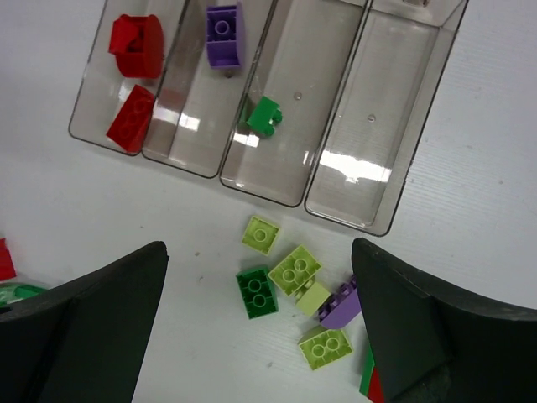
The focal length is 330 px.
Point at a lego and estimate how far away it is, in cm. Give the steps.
Pixel: (294, 266)
Edge pixels: (277, 286), (311, 255)
Apparent span = √((311 - 277)² + (286 - 255)²) = 46 px
True span ≈ 4.7 cm
Depth = focal length × true span / apparent span = 330 × 4.7 / 46 = 33.7 cm
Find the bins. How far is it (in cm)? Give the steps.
Pixel: (394, 126)
Edge pixels: (342, 91), (426, 120)
Apparent span = √((426 - 342)² + (120 - 91)²) = 89 px
True span ≈ 9.0 cm
Depth = focal length × true span / apparent span = 330 × 9.0 / 89 = 33.4 cm
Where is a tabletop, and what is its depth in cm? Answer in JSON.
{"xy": [504, 209], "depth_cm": 33.2}
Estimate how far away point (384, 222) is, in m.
0.344
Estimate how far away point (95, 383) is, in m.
0.088
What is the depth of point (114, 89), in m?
0.371
